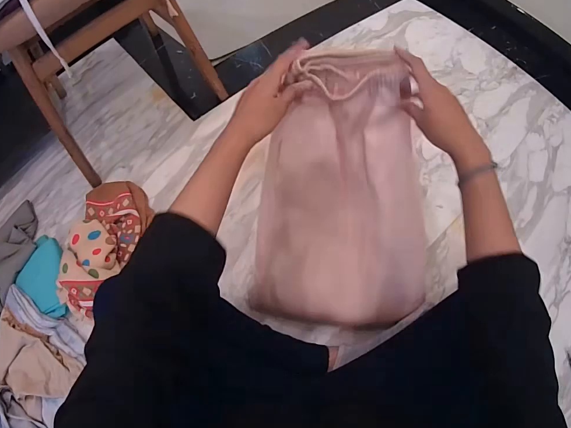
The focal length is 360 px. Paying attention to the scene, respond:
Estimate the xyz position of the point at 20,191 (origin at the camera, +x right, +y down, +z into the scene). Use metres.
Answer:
(-0.760, -0.060, 0.827)

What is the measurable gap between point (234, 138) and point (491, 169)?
12.18 inches

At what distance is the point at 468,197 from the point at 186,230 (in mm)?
321

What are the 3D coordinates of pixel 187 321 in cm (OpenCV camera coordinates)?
(-10.5, 11.6, 36.4)

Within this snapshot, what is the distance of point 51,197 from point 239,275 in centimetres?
57.4

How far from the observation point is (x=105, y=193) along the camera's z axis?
2.565ft

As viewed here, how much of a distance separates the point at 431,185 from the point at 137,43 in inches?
41.77

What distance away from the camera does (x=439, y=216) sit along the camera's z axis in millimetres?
718

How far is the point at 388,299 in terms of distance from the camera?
0.55m

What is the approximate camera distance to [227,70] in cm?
97.9

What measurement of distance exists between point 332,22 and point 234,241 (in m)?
0.75

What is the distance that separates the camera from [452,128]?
383 millimetres

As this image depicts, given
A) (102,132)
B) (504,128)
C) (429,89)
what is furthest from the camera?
(102,132)

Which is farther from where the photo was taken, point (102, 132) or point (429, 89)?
point (102, 132)

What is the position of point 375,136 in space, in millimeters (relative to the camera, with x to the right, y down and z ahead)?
(134, -113, 509)

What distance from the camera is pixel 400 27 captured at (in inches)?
38.81

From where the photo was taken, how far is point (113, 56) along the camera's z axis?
1036 mm

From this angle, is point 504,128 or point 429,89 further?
point 504,128

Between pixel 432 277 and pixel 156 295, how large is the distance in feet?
1.77

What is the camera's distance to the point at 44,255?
0.70m

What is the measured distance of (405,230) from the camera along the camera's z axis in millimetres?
539

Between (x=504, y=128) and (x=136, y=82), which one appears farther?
(x=136, y=82)

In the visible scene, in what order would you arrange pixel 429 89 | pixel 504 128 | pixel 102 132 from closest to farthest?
pixel 429 89, pixel 504 128, pixel 102 132
